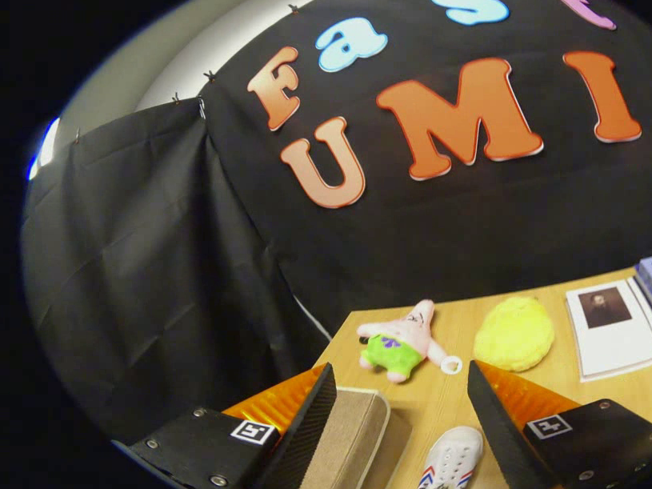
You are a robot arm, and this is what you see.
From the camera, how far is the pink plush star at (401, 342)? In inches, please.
21.6 in.
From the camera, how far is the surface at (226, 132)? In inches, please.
44.0 in.
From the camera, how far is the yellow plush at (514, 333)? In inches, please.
14.2 in.
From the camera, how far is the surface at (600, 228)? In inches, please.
16.8 in.
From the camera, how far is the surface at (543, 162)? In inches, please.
18.8 in.
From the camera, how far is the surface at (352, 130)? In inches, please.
30.4 in.
